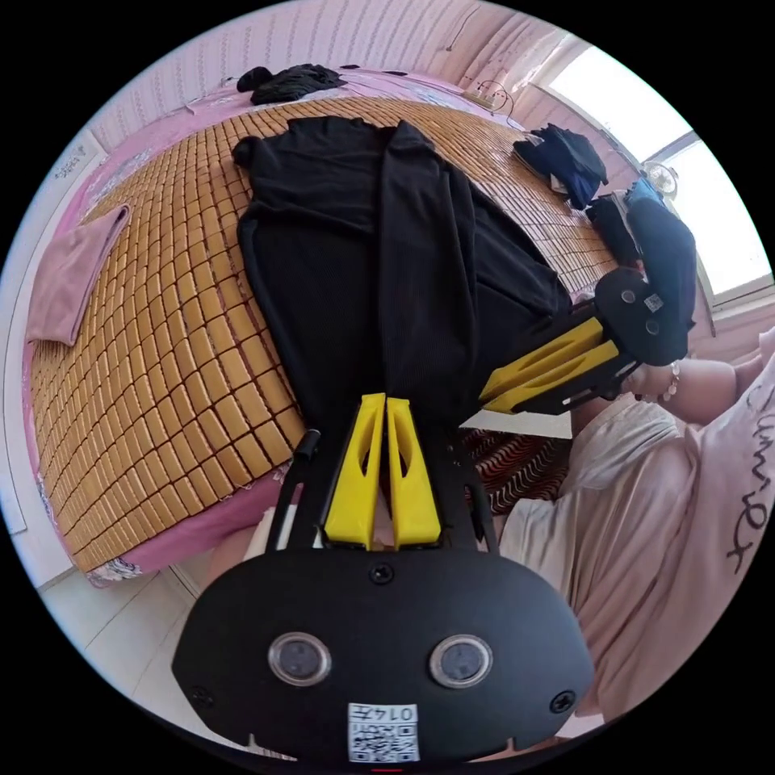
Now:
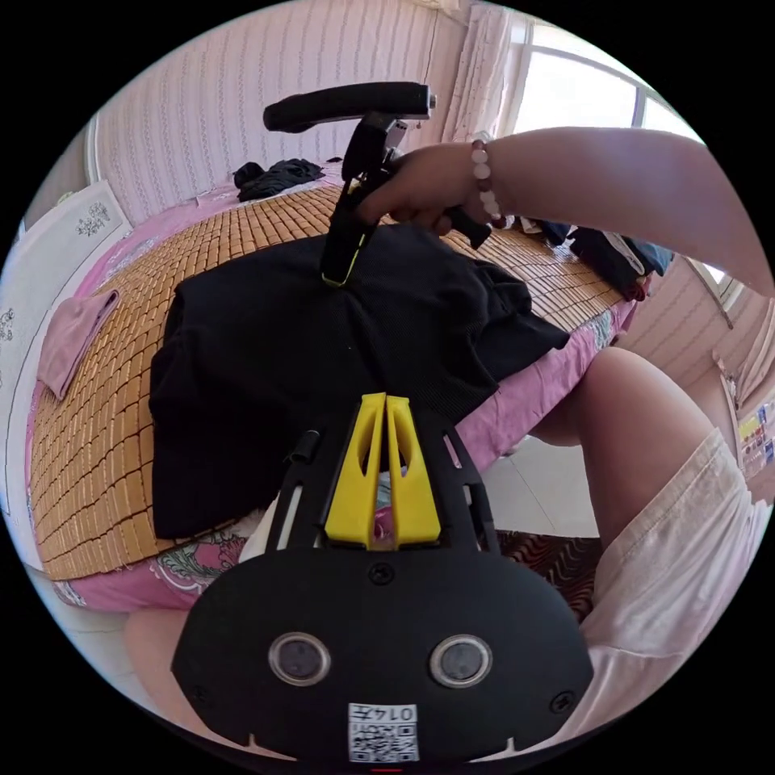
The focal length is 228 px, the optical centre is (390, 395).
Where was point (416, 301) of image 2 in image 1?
[486, 248]
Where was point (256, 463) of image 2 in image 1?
[398, 358]
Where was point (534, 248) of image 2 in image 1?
[557, 206]
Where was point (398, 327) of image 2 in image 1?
[477, 267]
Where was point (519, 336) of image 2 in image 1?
[546, 289]
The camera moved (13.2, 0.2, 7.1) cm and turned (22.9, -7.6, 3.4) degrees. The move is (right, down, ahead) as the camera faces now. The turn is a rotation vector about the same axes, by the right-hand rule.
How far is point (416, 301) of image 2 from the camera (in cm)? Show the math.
In image 1: (486, 248)
Lens distortion: too large to triangulate
Depth ~ 22.8 cm
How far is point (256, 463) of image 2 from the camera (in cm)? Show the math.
In image 1: (398, 358)
Lens distortion: too large to triangulate
Depth ~ 14.1 cm
